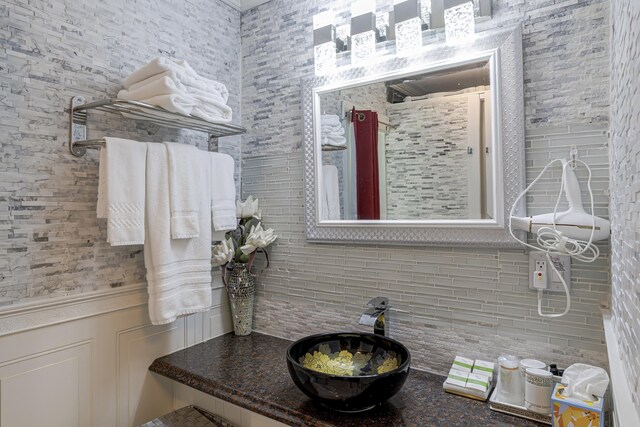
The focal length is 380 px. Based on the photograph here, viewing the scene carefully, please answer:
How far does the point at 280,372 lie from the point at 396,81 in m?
1.16

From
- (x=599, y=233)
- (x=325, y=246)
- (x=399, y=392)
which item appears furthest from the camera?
(x=325, y=246)

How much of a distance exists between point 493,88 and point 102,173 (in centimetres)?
131

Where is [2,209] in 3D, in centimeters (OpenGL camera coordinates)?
(-95, 1, -114)

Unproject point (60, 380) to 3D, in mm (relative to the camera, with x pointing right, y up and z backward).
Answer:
(-850, -547, -1251)

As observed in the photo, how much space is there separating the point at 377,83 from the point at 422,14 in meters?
0.28

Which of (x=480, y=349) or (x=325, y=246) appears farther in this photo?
(x=325, y=246)

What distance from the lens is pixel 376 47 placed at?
1502mm

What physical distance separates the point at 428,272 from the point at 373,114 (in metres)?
0.64

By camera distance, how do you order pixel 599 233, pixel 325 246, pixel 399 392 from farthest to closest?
pixel 325 246 > pixel 399 392 > pixel 599 233

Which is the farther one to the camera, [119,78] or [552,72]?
[119,78]

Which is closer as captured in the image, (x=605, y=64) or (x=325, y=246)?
(x=605, y=64)

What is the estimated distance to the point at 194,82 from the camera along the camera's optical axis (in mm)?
1397

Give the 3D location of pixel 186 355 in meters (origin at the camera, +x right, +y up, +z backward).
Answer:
(-0.55, -0.58, -1.57)

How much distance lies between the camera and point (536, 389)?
3.49 ft

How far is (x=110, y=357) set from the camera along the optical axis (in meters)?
1.39

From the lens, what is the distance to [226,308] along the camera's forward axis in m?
1.84

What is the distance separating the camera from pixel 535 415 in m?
1.07

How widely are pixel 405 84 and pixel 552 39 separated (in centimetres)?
47

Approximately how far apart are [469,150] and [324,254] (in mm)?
716

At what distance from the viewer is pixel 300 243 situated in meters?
1.72

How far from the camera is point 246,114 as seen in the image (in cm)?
189

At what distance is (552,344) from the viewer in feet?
3.90
